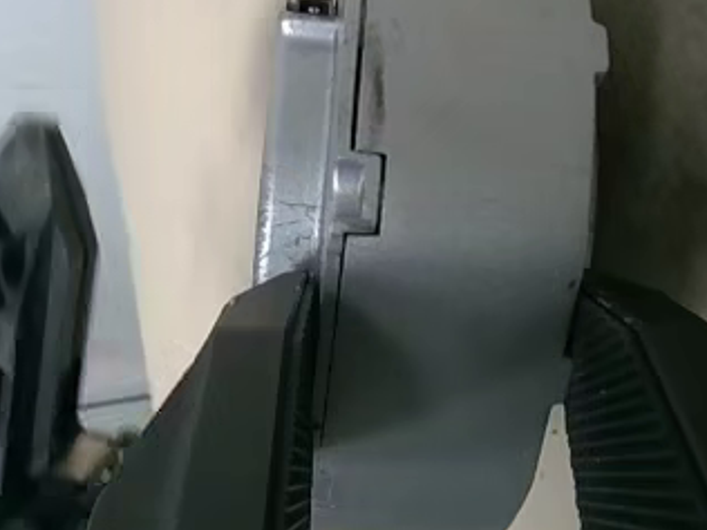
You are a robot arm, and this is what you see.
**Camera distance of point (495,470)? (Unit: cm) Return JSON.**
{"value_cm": 9.7}

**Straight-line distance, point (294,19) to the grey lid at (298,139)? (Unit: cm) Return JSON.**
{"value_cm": 1.5}

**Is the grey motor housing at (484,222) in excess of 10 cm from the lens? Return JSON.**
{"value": false}

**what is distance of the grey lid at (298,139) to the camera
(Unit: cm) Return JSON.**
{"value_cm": 10.1}

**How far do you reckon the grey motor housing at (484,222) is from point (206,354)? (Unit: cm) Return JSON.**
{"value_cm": 2.9}

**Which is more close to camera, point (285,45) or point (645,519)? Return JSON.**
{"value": "point (645,519)"}

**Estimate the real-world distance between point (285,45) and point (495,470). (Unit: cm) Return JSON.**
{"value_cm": 5.4}

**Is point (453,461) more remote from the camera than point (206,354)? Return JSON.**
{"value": true}

